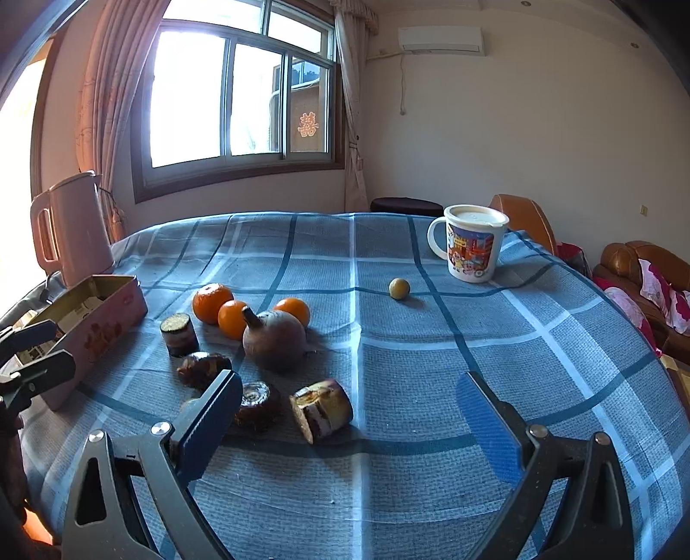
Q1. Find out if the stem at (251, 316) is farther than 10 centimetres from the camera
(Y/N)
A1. Y

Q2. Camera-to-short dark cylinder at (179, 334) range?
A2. 20.3 centimetres

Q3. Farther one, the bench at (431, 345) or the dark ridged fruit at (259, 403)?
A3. The bench

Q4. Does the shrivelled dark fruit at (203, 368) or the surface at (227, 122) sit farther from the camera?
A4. The surface at (227, 122)

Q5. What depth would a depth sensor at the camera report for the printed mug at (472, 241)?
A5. 32.4 centimetres

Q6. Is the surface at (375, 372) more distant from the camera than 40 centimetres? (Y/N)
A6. N

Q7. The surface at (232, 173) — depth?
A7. 133.2 centimetres

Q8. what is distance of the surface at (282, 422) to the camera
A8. 16.1 centimetres

